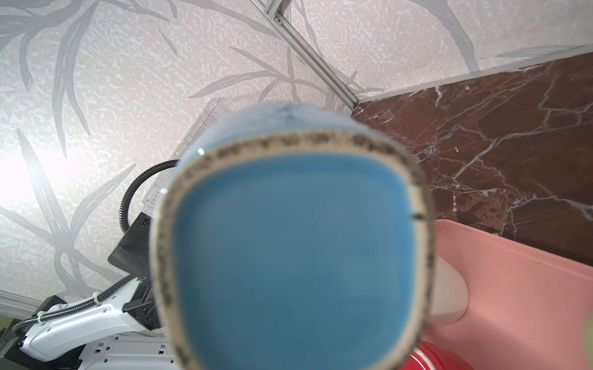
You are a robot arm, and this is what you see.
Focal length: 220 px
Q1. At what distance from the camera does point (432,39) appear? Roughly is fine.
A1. 469 millimeters

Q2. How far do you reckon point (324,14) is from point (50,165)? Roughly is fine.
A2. 803 millimeters

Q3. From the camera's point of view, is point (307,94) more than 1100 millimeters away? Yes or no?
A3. no

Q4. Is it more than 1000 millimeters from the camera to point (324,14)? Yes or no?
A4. no

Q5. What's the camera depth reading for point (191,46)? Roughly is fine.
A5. 607 millimeters

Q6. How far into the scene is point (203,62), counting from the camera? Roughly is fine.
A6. 627 millimeters

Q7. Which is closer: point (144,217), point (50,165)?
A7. point (144,217)

